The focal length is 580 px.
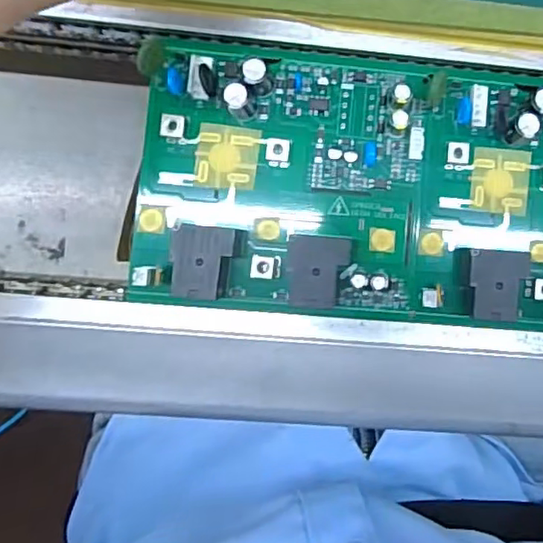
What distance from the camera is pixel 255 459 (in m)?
0.362

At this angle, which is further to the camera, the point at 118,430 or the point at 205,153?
the point at 118,430

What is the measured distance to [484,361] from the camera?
0.255 metres

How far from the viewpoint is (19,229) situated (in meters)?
0.398

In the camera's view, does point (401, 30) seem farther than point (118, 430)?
No

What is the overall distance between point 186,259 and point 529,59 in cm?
18.3

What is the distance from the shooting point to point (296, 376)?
10.40 inches

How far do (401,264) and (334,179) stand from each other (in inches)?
2.01

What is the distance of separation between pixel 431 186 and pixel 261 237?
0.276 feet

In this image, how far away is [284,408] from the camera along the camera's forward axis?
0.869ft

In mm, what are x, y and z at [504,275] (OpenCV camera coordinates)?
(103, 2, 242)

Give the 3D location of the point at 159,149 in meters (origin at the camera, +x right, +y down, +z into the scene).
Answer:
(-0.049, -0.058, 0.277)

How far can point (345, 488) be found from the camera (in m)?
0.286

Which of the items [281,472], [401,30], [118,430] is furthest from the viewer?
[118,430]

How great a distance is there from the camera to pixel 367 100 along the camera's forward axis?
265 mm

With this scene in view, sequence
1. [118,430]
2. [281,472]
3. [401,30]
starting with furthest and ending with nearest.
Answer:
[118,430], [281,472], [401,30]

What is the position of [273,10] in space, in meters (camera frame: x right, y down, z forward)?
(0.002, -0.120, 0.258)

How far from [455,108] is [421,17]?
1.79 inches

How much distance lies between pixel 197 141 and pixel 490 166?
139 millimetres

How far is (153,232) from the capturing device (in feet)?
0.925

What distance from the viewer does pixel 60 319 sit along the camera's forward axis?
11.10 inches

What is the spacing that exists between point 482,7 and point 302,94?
0.306ft

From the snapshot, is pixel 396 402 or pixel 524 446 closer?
pixel 396 402
